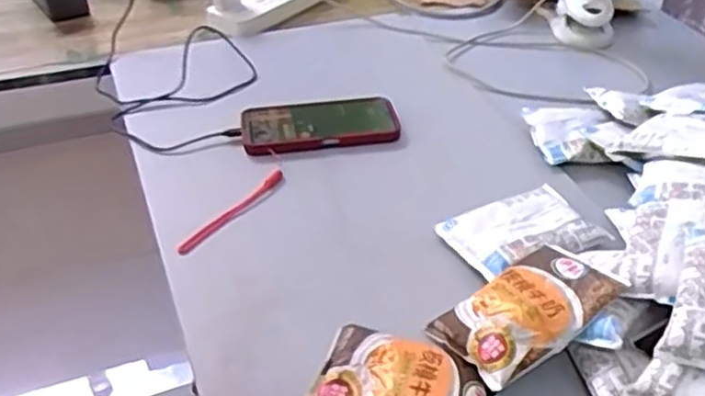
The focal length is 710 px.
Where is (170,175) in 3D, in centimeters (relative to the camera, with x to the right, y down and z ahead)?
(-18.0, -2.2, 73.6)

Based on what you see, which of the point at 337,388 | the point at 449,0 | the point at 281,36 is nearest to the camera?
the point at 337,388

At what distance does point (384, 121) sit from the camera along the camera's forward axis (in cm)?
79.8

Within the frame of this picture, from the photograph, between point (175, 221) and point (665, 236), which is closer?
point (665, 236)

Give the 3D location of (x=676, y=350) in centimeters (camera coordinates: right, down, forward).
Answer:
(20.7, 9.8, 43.5)

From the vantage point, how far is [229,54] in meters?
0.957

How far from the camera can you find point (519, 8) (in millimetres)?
1098

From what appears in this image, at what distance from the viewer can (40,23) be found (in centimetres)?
110.1

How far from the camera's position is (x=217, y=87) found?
2.886 ft

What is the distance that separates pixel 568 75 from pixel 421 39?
214mm

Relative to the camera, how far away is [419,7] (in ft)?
3.614

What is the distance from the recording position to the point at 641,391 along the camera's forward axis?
449 millimetres

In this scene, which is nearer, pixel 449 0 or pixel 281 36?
pixel 281 36

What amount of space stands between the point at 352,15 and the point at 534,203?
532mm

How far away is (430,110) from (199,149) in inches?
10.32

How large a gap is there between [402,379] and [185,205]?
0.303 meters

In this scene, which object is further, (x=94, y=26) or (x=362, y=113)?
(x=94, y=26)

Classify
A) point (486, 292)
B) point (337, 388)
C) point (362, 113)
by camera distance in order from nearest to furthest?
1. point (337, 388)
2. point (486, 292)
3. point (362, 113)

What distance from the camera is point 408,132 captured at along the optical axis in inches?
31.04

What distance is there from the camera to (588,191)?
71.5 centimetres

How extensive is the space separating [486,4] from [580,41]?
18.2 cm

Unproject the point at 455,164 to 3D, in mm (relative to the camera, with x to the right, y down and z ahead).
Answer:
(106, -34, 724)

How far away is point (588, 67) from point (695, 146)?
317 millimetres
